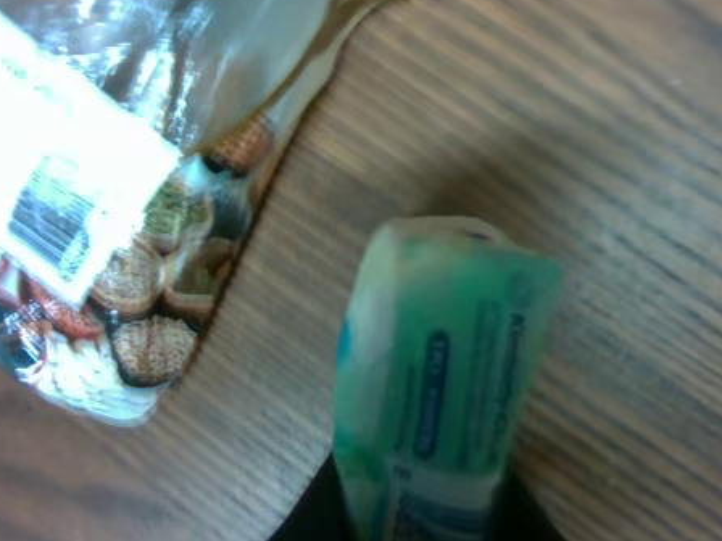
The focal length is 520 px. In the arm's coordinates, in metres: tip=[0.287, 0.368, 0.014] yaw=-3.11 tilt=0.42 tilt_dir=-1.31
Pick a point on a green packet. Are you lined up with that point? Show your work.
Green packet: at (452, 300)
Spot straight below the gripper: (434, 454)
Error right in the picture ≈ 0.005 m
Error up in the picture ≈ 0.031 m
Picture right, in the arm's axes = (cos(yaw), sin(yaw)) = (cos(-3.11), sin(-3.11)) = (-1.000, -0.032)
Picture up, in the arm's axes = (-sin(yaw), cos(yaw)) = (0.032, -1.000)
Move = error right · picture right + error up · picture up = 0.005 · (-1.000, -0.032) + 0.031 · (0.032, -1.000) = (-0.004, -0.031) m
New position = tip + move = (0.287, 0.368) + (-0.004, -0.031) = (0.283, 0.337) m
Distance to move = √((-0.004)² + (-0.031)²) = 0.031 m
Lined up (within 0.02 m)? 0.031 ≥ 0.02, so no
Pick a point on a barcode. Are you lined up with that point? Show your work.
Barcode: at (50, 210)
Spot straight below the gripper: (434, 454)
Error right in the picture ≈ -0.069 m
Error up in the picture ≈ 0.044 m
Picture right, in the arm's axes = (cos(yaw), sin(yaw)) = (cos(-3.11), sin(-3.11)) = (-1.000, -0.032)
Picture up, in the arm's axes = (-sin(yaw), cos(yaw)) = (0.032, -1.000)
Move = error right · picture right + error up · picture up = -0.069 · (-1.000, -0.032) + 0.044 · (0.032, -1.000) = (0.070, -0.042) m
New position = tip + move = (0.287, 0.368) + (0.070, -0.042) = (0.357, 0.326) m
Distance to move = √(0.070² + (-0.042)²) = 0.082 m
Lined up (within 0.02 m)? 0.082 ≥ 0.02, so no
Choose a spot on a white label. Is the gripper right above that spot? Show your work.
White label: at (44, 160)
Spot straight below the gripper: (434, 454)
Error right in the picture ≈ -0.067 m
Error up in the picture ≈ 0.052 m
Picture right, in the arm's axes = (cos(yaw), sin(yaw)) = (cos(-3.11), sin(-3.11)) = (-1.000, -0.032)
Picture up, in the arm's axes = (-sin(yaw), cos(yaw)) = (0.032, -1.000)
Move = error right · picture right + error up · picture up = -0.067 · (-1.000, -0.032) + 0.052 · (0.032, -1.000) = (0.069, -0.050) m
New position = tip + move = (0.287, 0.368) + (0.069, -0.050) = (0.356, 0.318) m
Distance to move = √(0.069² + (-0.050)²) = 0.085 m
Lined up (within 0.02 m)? 0.085 ≥ 0.02, so no
